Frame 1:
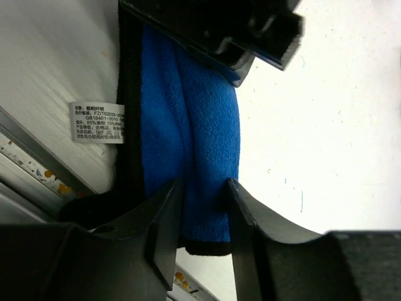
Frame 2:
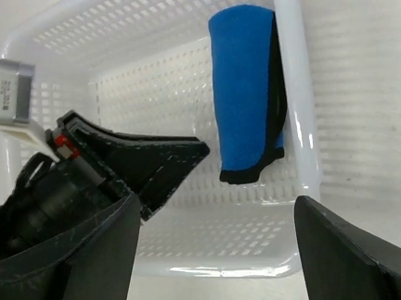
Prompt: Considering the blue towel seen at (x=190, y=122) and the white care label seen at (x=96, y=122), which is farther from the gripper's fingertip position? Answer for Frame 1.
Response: the white care label

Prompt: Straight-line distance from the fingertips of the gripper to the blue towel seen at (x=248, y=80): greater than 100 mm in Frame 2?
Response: yes

